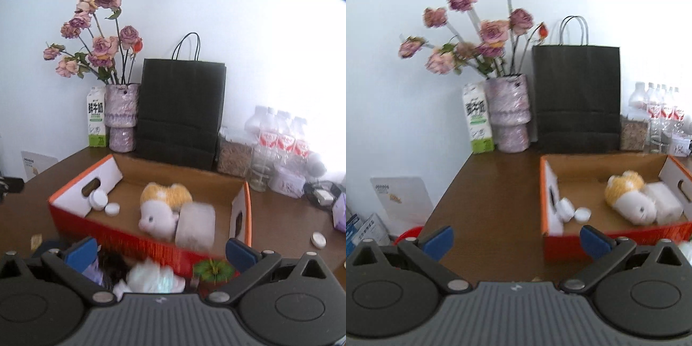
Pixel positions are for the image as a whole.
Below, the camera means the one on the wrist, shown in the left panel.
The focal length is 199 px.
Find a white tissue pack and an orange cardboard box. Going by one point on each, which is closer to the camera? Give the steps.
White tissue pack: at (196, 225), depth ≈ 32.3 cm
Orange cardboard box: at (119, 236), depth ≈ 26.8 cm
Compare the depths: 26.8 < 32.3
Closer: orange cardboard box
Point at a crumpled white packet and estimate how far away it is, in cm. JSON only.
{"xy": [153, 278], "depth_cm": 21.9}
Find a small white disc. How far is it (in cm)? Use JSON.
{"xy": [318, 239], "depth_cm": 33.3}
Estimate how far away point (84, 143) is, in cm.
87.1
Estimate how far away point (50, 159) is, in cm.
102.4
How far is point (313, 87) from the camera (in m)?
0.422
